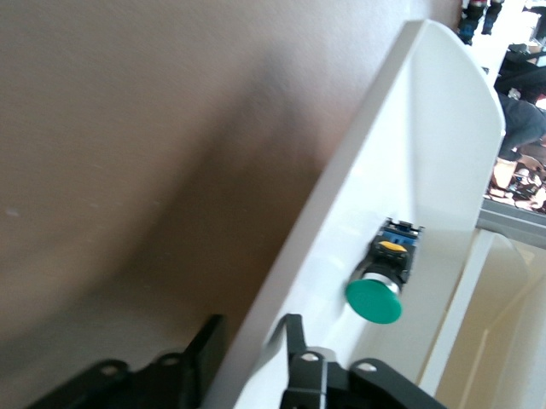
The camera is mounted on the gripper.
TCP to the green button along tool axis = 5.0 cm
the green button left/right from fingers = right 7.2 cm
